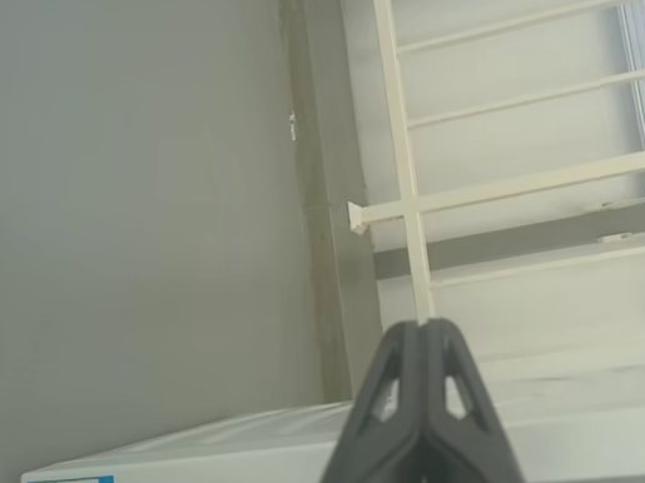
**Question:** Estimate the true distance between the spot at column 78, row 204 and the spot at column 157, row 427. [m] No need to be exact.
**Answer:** 0.28 m

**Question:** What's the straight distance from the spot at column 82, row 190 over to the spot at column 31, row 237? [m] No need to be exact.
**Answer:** 0.09 m

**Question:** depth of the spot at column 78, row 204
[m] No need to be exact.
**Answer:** 0.76 m

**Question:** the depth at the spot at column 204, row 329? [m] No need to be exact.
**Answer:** 0.90 m

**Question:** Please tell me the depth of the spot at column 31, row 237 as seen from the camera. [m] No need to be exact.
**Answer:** 0.71 m

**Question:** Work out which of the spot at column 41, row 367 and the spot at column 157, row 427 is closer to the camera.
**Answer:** The spot at column 41, row 367

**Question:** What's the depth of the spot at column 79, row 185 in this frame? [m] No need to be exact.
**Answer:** 0.77 m

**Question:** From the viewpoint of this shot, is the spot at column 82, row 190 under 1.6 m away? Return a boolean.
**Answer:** True

